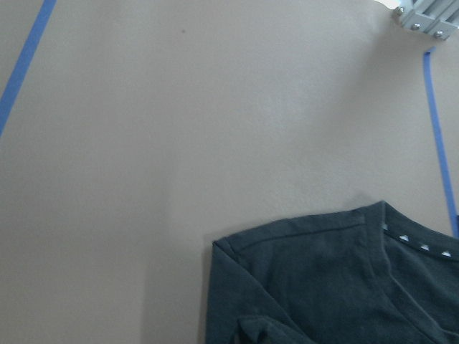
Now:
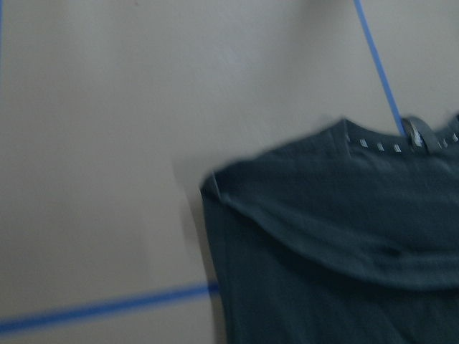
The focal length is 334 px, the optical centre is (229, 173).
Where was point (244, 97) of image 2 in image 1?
[272, 153]
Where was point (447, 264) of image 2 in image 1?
out of view
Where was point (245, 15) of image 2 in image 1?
[295, 67]
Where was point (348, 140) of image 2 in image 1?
[385, 228]
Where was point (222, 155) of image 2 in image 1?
[229, 212]
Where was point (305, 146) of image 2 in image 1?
[330, 224]
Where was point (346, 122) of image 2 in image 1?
[385, 206]
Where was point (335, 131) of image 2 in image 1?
[370, 214]
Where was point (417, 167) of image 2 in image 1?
out of view
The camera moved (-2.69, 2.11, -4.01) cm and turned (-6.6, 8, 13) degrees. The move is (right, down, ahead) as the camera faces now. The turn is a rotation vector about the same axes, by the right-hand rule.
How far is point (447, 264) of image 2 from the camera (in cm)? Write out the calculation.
Match in image 1: out of view, so can't triangulate
Estimated depth ≈ 32.8 cm
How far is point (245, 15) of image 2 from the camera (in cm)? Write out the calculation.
Match in image 1: (295, 67)
Lens distortion: small
With the camera's turn undone = (295, 67) rotated by (6.6, -8, -13) degrees = (219, 17)
Parallax in x = 219 - 245 = -26 px
Pixels from centre = 219 - 229 = -10 px
Depth = (focal length * move right - pixels from centre * move ahead) / parallax = (334 * (-2.69) - (-10) * (-4.01)) / (-26) = (-898.46 - 40.1) / (-26) = -938.56 / (-26) = 36.1 cm
